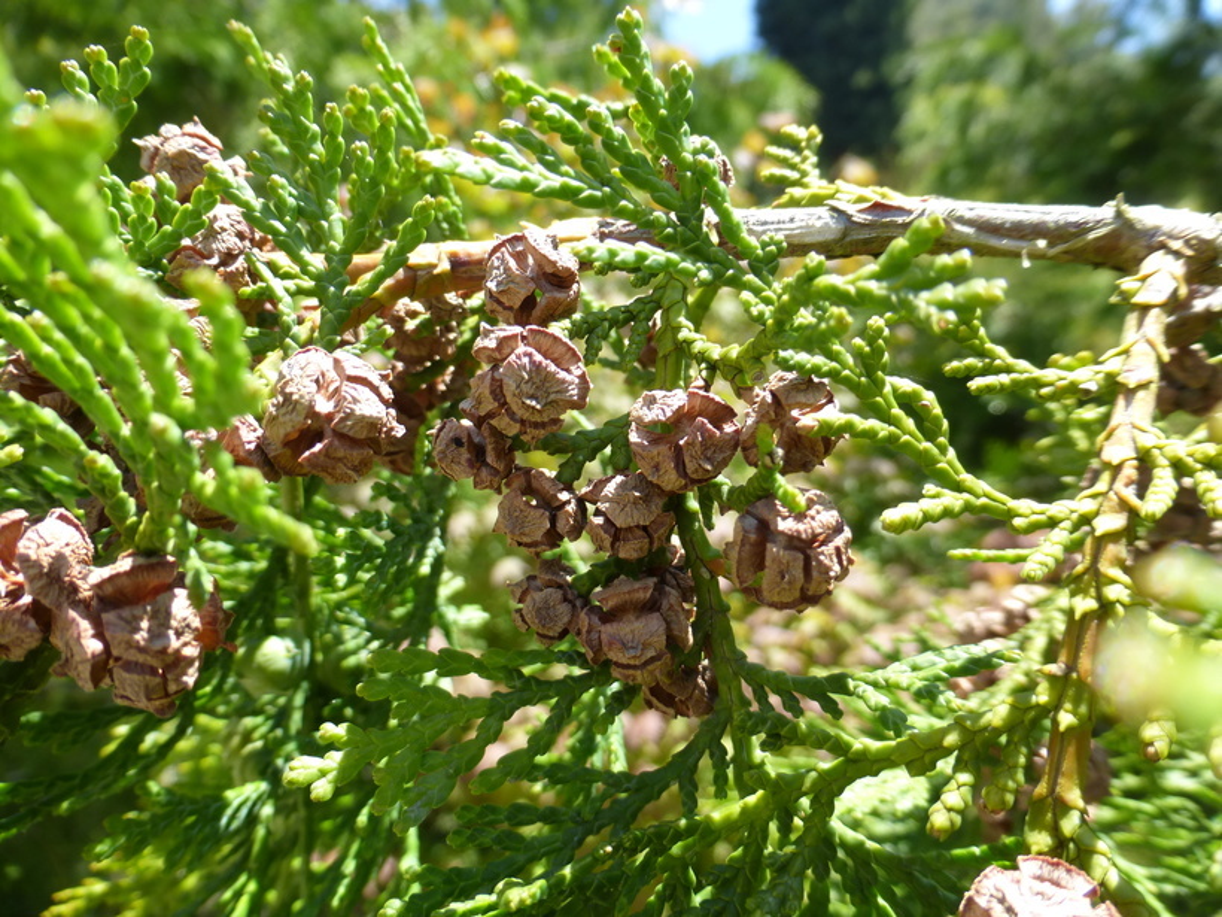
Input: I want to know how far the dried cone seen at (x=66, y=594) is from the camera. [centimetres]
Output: ~7.6 cm
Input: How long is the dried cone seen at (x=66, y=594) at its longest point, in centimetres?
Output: ~1.3 cm
